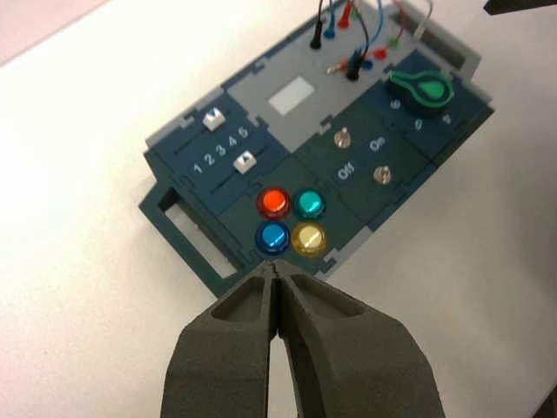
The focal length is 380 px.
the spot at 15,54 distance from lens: 19.1 in
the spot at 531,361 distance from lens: 16.6 in
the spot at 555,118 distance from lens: 20.8 in
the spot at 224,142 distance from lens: 14.8 in
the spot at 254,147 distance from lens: 14.8 in
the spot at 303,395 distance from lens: 4.2 in
